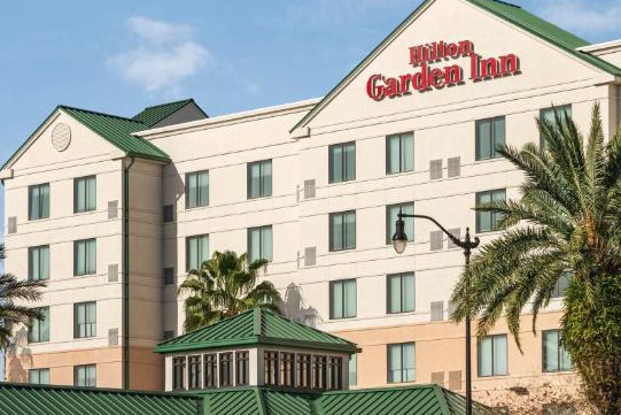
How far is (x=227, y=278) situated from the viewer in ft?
240

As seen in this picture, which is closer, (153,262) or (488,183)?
(488,183)

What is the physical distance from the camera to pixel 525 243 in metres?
40.0

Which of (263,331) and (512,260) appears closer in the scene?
(512,260)

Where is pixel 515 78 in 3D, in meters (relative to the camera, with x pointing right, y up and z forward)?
(8.08, 5.05, 66.01)

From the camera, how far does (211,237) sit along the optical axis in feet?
255

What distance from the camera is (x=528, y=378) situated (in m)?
64.6

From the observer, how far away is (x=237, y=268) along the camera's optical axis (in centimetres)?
7345

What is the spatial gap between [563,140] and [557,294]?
79.6 feet

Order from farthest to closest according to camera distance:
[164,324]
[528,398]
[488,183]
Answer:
[164,324]
[488,183]
[528,398]

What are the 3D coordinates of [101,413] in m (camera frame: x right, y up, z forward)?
(-6.72, -6.60, 53.49)

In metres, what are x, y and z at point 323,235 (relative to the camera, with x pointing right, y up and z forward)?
(0.55, -1.19, 72.39)

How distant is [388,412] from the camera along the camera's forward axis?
182 ft

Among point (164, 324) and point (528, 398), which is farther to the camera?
point (164, 324)

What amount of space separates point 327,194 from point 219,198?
23.8 ft

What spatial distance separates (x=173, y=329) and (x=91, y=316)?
405 cm

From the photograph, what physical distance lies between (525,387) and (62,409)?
19.3 meters

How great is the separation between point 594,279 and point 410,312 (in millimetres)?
31153

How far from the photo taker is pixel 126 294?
7790 cm

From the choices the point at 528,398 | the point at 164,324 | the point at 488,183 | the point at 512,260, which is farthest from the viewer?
the point at 164,324

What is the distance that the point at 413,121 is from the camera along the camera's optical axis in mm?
69329

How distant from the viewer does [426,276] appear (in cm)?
6888

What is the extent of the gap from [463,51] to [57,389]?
23448mm
